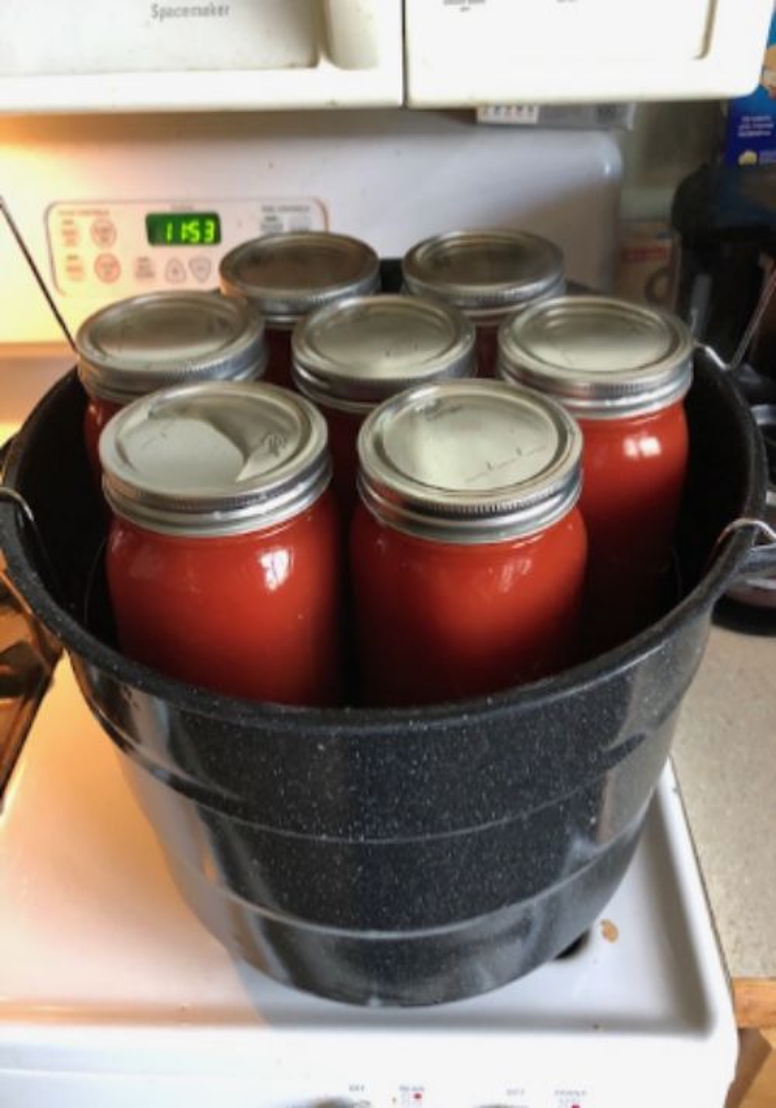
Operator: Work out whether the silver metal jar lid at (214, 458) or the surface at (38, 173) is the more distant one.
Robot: surface at (38, 173)
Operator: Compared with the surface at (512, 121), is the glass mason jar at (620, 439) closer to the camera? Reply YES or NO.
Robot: YES
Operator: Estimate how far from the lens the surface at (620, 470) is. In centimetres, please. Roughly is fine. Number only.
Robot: 79
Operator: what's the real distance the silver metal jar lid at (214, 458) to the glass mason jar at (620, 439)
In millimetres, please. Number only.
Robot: 190
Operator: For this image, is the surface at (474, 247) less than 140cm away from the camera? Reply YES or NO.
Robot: YES
